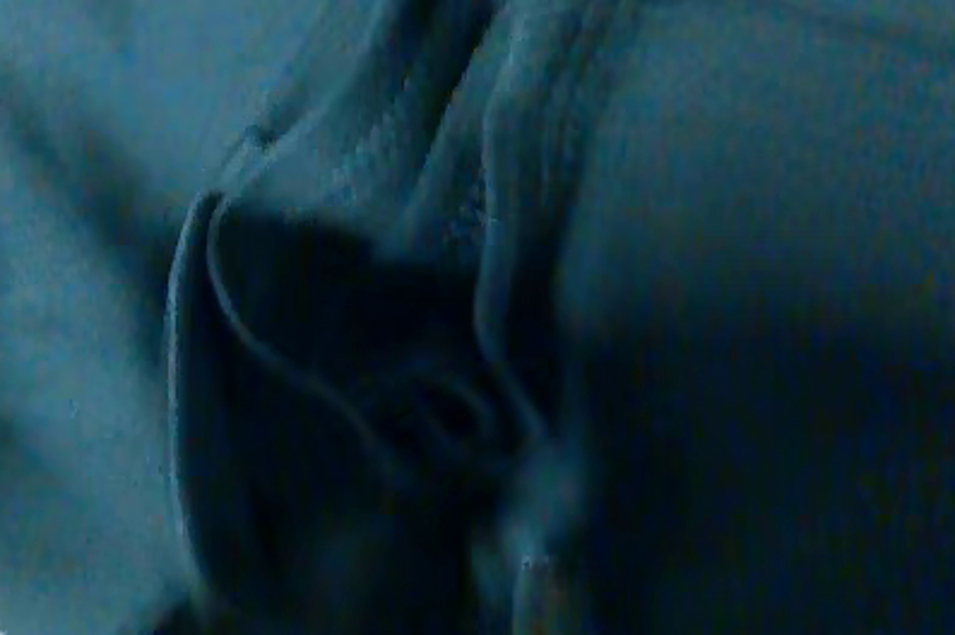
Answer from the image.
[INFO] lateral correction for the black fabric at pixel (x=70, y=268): left
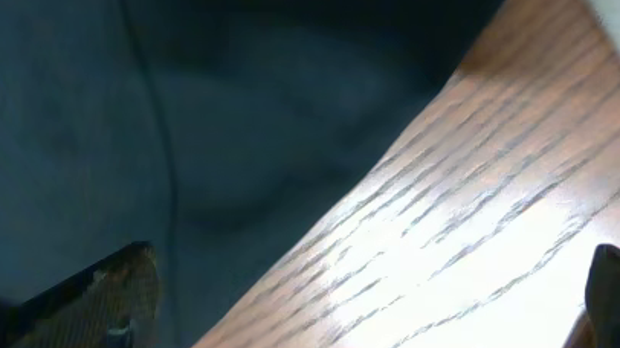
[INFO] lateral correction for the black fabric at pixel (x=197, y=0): left
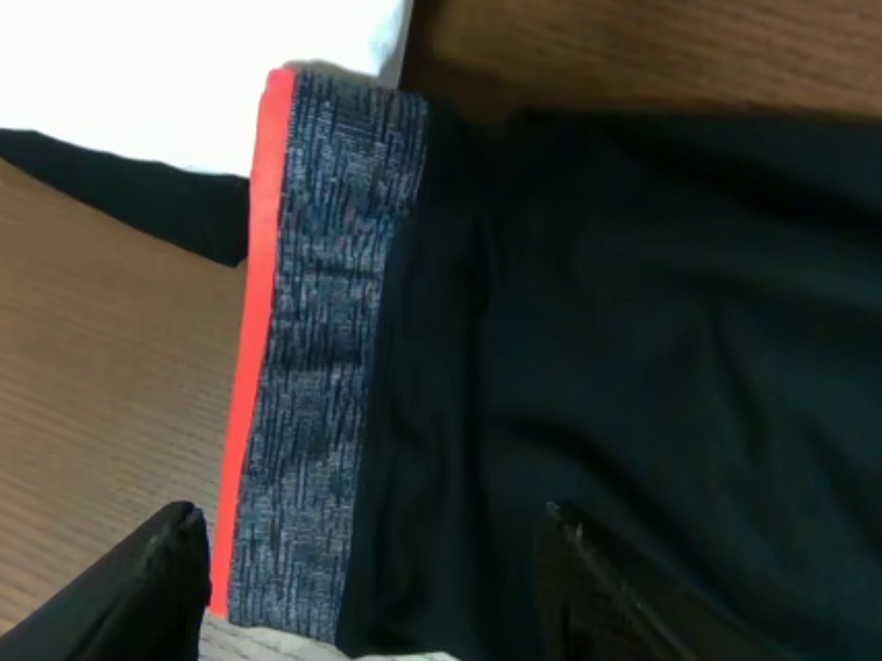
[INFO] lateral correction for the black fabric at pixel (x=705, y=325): right
